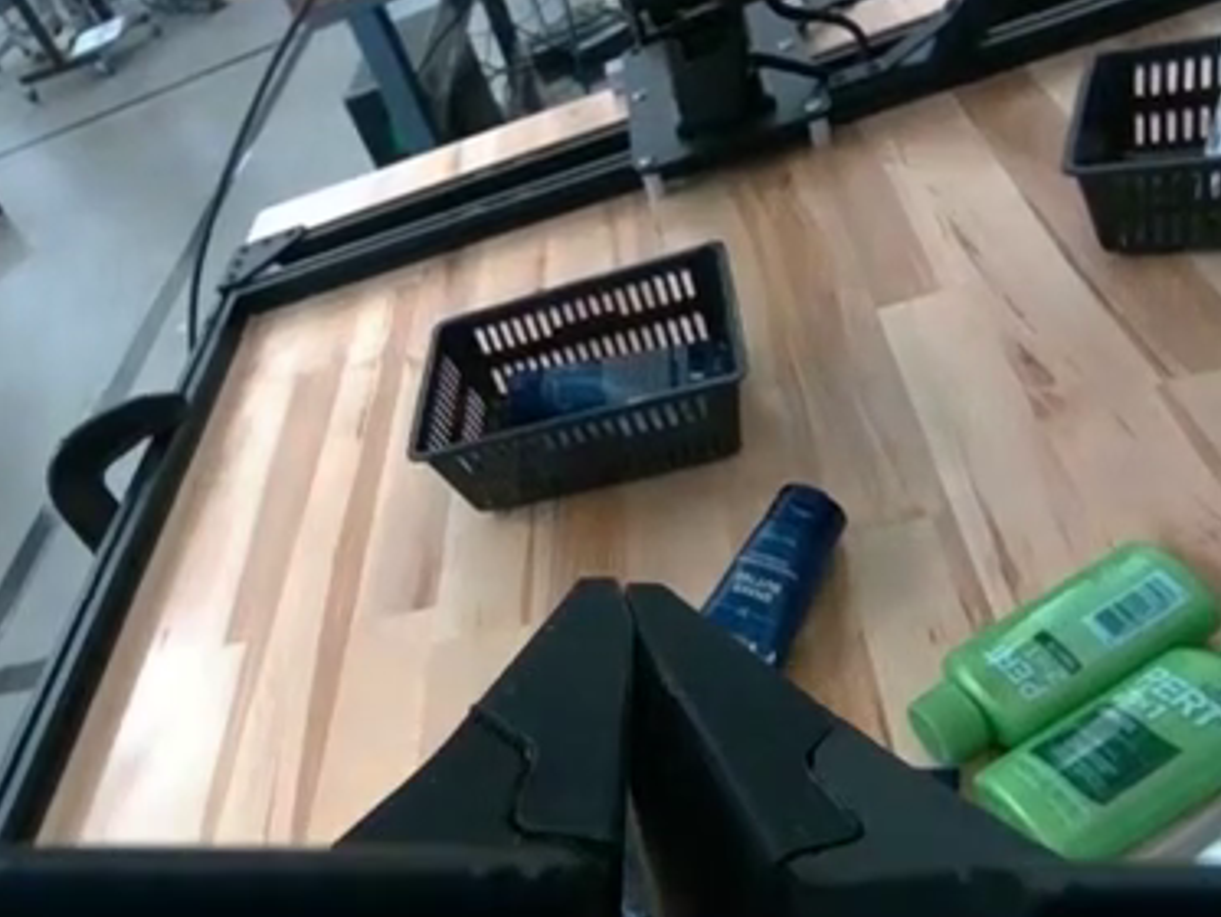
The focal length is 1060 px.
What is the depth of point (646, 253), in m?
0.646
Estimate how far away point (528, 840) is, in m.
0.059
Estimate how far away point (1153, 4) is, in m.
0.625
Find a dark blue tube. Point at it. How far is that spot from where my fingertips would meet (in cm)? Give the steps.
Where the fingertips would meet: at (619, 650), depth ~ 11.0 cm
Dark blue tube: at (780, 561), depth ~ 39.6 cm
Ahead = object depth - fingertip depth = 39.6 - 11.0 = 28.6 cm
Right of the fingertips ~ 8.7 cm
Down from the fingertips ~ 1.7 cm
Distance = sqrt(ahead**2 + right**2 + down**2) = sqrt(28.6**2 + 8.7**2 + 1.7**2) = 29.9 cm
